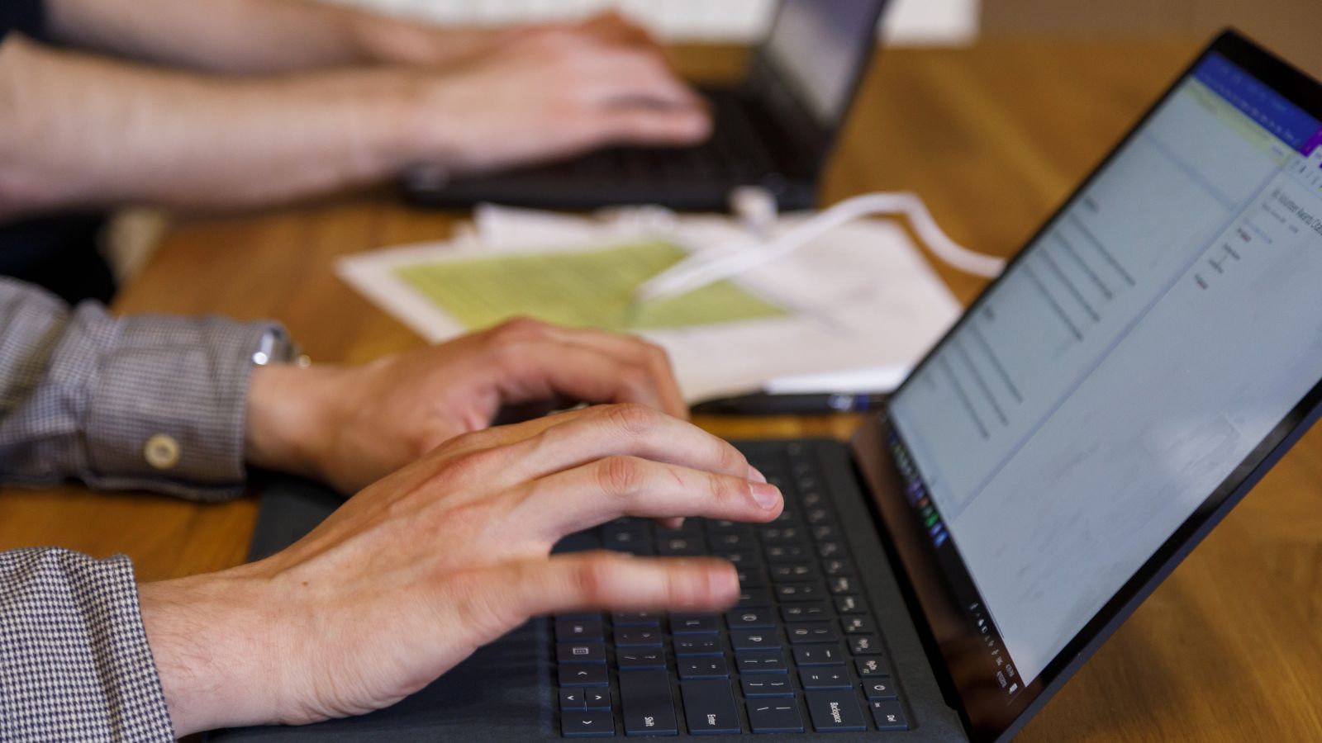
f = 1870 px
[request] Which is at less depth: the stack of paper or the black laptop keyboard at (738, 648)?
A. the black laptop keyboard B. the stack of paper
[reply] A
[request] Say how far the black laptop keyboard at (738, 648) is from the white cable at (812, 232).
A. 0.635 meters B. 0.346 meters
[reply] B
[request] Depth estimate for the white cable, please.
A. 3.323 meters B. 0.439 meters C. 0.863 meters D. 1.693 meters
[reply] C
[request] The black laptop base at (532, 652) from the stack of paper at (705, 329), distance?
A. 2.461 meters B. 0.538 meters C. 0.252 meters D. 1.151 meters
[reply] C
